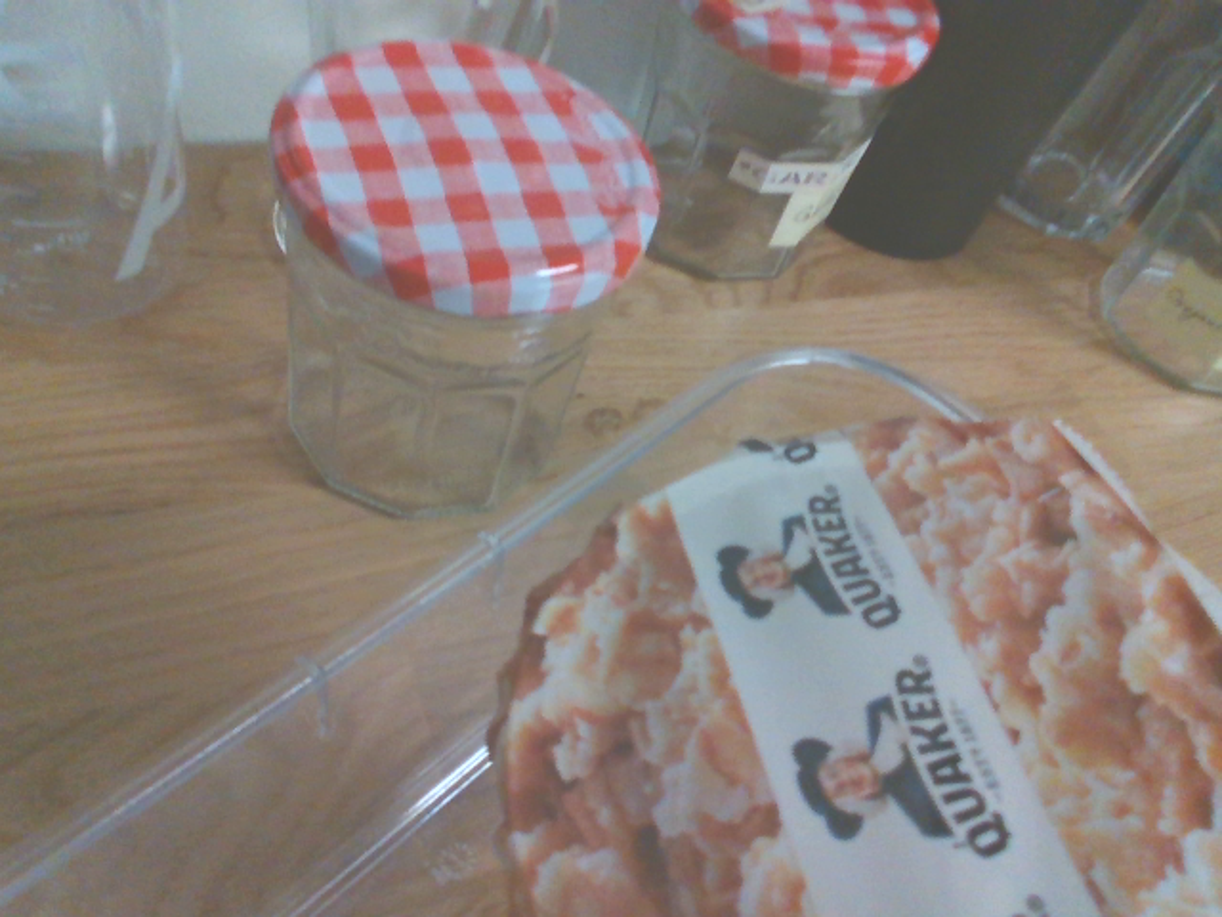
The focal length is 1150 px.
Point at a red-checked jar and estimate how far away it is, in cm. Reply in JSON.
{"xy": [457, 270], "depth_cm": 23.3}
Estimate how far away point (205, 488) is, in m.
0.300
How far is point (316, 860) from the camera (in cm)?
25.1
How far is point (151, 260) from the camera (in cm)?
31.7
